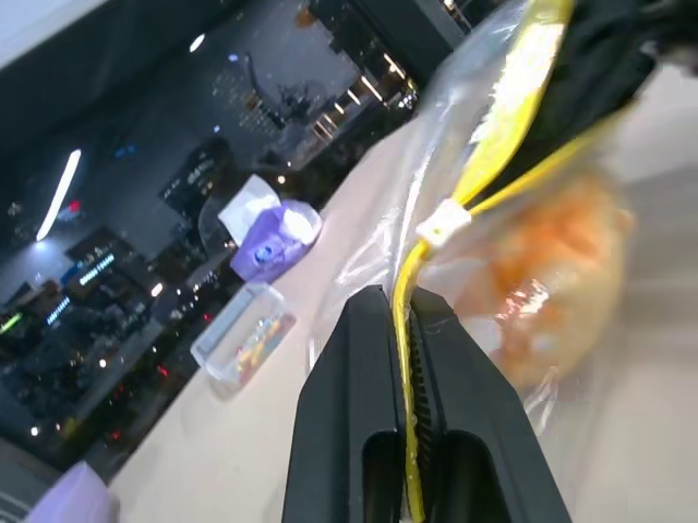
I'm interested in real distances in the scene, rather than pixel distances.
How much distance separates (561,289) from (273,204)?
1.572 ft

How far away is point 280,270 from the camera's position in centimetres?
56.8

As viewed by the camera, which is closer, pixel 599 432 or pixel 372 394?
pixel 372 394

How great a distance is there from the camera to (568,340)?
0.13 m

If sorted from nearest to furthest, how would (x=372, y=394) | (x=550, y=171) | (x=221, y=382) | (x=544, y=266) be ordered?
(x=372, y=394), (x=550, y=171), (x=544, y=266), (x=221, y=382)

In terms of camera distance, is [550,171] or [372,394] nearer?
[372,394]

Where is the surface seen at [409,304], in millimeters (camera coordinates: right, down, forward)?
(10, 8, 81)

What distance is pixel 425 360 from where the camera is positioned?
69 millimetres

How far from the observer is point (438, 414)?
0.202ft

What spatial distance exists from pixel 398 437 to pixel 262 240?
0.52m

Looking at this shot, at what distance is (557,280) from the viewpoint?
12.9 cm

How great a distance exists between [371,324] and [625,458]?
0.10 meters

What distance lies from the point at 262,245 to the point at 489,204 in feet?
1.64

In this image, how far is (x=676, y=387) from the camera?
0.13 m

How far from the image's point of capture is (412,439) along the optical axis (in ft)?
0.22

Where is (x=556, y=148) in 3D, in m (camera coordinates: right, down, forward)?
(0.043, -0.025, 0.092)

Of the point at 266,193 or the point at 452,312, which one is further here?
the point at 266,193

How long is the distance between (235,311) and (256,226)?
0.15m

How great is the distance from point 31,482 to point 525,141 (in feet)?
2.30

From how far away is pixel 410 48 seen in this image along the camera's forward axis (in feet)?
3.06

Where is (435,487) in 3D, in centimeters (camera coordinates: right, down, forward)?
(1.2, 3.3, 6.4)

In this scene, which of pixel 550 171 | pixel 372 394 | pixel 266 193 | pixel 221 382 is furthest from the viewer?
pixel 266 193

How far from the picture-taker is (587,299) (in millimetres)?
130
